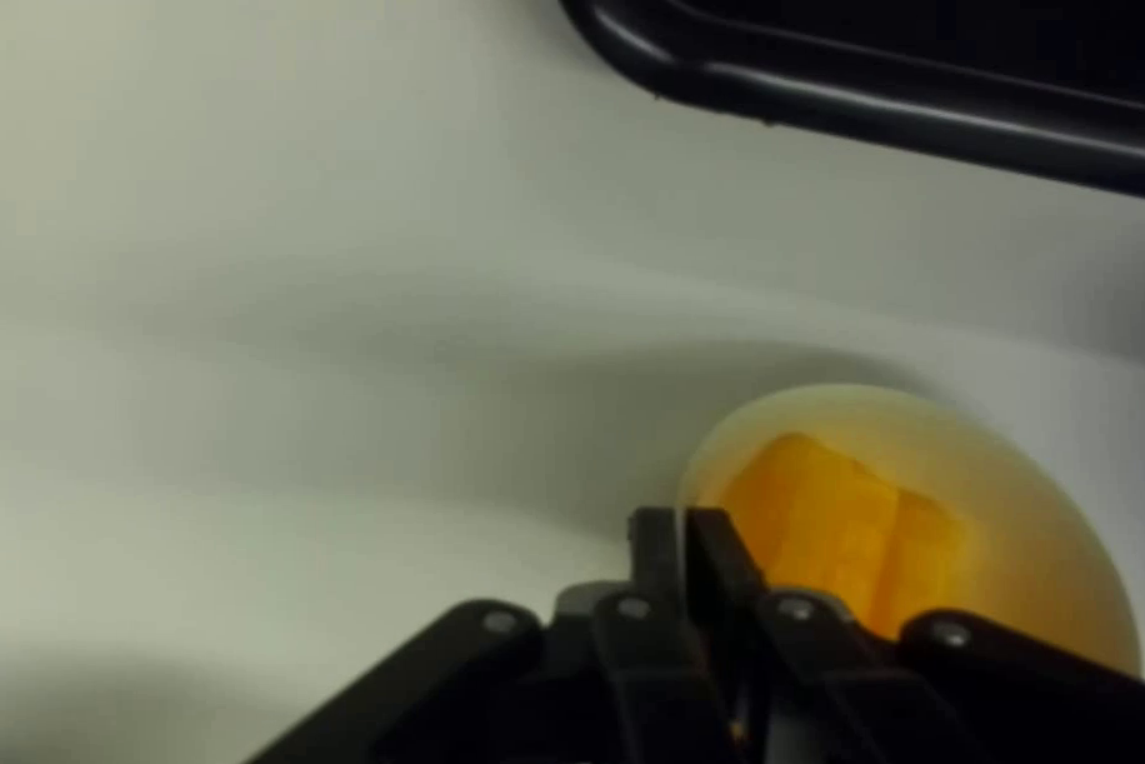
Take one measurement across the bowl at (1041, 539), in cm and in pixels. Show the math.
True size: about 9.1 cm
Opposite edges: (715, 428), (1135, 624)
Size in pixels = sqrt((1135 - 715)^2 + (624 - 428)^2) = 463 px
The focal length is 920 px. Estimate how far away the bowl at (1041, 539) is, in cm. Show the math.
Distance = focal length * true size / size in pixels = 920 * 9.1 / 463 = 18.1 cm
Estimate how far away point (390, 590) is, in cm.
19.8
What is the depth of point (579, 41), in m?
0.19
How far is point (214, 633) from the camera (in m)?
0.20
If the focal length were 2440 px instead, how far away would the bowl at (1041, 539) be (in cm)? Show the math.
Distance = focal length * true size / size in pixels = 2440 * 9.1 / 463 = 48.0 cm
